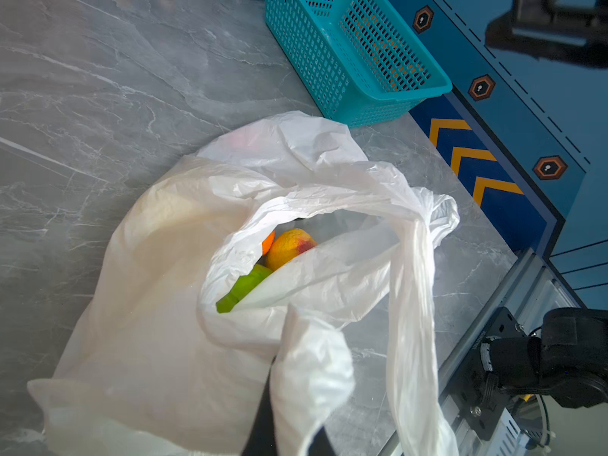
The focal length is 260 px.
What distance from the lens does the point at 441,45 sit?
0.568m

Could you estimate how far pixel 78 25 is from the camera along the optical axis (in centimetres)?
32.7

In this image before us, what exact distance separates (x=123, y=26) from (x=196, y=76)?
12.3 cm

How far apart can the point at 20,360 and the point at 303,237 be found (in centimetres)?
25.1

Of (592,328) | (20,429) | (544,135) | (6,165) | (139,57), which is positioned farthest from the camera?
(544,135)

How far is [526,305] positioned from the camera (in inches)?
19.26

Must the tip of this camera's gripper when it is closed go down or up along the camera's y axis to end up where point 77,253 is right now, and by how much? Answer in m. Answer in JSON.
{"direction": "up", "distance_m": 0.026}

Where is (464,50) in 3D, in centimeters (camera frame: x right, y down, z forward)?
(32.9, -34.4, 54.3)

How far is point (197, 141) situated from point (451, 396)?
1.499 feet

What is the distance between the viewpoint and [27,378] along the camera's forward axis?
0.610 feet

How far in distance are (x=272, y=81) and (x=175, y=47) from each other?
15.9cm

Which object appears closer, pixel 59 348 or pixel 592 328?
pixel 59 348

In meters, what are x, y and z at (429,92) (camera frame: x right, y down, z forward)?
(0.208, -0.212, 0.437)

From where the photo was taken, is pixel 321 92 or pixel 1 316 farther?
pixel 321 92

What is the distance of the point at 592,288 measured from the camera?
0.530 meters

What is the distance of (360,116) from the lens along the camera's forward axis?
1.403 feet

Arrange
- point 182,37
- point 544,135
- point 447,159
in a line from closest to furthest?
1. point 182,37
2. point 544,135
3. point 447,159

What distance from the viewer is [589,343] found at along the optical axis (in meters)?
0.287

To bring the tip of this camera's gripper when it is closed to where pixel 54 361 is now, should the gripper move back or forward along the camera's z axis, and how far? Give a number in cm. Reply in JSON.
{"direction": "forward", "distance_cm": 9.9}

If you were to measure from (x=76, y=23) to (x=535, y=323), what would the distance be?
0.846m

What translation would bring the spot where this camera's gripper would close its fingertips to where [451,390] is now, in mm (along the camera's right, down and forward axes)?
(197, 150, 253)

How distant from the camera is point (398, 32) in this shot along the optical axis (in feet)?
1.752

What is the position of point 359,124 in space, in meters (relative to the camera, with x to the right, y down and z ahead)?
(0.100, -0.177, 0.471)

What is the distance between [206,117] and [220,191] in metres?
0.205

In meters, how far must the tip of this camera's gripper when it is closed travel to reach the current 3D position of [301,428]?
0.031

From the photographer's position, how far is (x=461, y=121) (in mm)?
589

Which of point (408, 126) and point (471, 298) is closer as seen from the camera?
point (471, 298)
